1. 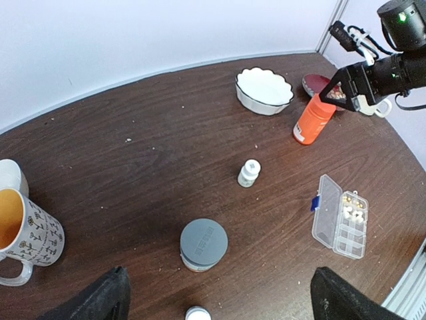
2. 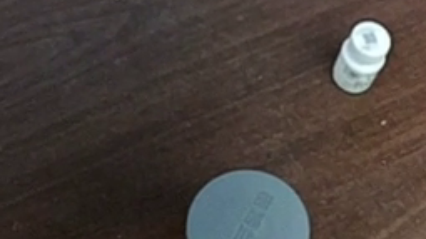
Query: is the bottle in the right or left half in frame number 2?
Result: right
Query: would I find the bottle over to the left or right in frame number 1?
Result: right
